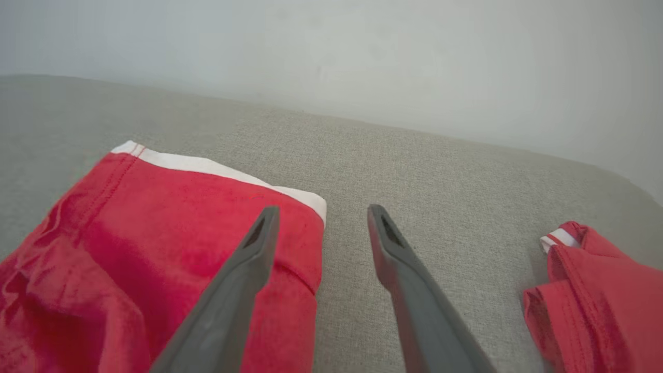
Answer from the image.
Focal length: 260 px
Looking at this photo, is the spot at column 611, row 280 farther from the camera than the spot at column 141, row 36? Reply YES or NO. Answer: NO.
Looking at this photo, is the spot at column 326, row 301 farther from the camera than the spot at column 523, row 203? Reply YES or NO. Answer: NO.
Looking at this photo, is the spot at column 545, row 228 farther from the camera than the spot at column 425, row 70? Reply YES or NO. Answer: NO.
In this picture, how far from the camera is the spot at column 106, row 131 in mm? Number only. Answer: 281
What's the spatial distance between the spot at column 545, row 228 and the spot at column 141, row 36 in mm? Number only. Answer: 680
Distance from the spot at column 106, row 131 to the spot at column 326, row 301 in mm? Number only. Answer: 312
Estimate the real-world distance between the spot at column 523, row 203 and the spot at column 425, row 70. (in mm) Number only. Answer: 272
